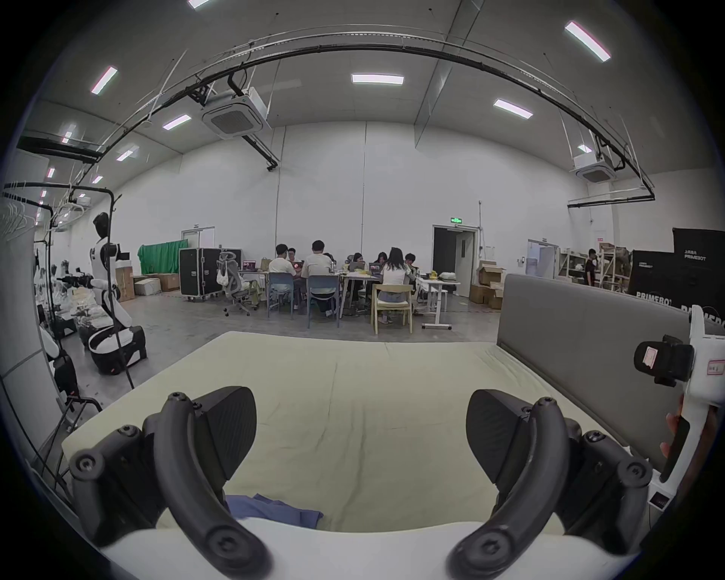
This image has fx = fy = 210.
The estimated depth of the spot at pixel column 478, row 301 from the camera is 5.5 metres.
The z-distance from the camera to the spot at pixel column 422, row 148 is 5.6 metres.
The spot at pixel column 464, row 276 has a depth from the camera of 6.6 metres.
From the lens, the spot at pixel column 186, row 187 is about 5.6 metres away.
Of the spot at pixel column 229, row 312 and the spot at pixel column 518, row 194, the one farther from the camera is the spot at pixel column 518, row 194.
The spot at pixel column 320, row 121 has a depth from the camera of 5.4 metres.
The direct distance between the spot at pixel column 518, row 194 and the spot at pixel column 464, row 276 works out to 3.7 metres.
